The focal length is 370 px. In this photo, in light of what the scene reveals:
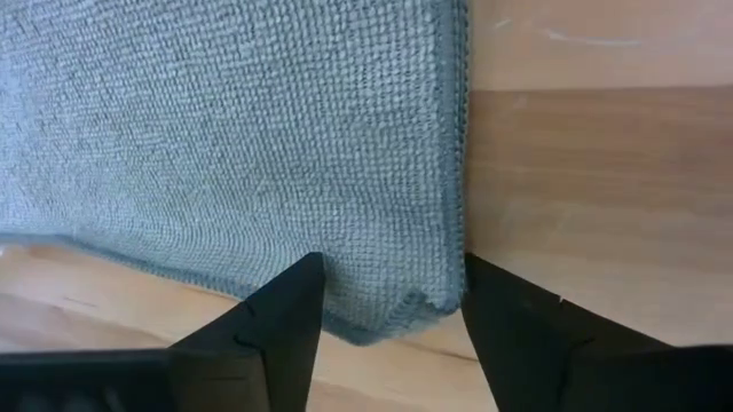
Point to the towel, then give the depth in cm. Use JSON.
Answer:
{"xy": [395, 308], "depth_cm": 11.4}

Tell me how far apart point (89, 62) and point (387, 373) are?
6.11 inches

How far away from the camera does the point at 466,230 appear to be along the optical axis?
104 mm

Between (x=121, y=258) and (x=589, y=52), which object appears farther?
(x=121, y=258)

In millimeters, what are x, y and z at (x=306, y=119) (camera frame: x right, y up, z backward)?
(-15, 24, -100)

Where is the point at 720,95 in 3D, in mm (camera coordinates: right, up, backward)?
(67, 21, -69)

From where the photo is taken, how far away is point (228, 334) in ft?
0.197

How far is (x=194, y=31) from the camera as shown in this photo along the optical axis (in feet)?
0.325

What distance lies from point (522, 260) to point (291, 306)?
0.066 m

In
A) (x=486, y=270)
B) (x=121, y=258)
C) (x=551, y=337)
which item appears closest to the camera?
(x=551, y=337)

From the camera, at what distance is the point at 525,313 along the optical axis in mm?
73

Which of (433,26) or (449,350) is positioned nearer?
(433,26)

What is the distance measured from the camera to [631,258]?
0.091 m

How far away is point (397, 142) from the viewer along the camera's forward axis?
0.094 metres

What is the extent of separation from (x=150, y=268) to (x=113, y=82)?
0.295ft

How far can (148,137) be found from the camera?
0.125 metres

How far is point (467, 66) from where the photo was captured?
0.270 ft
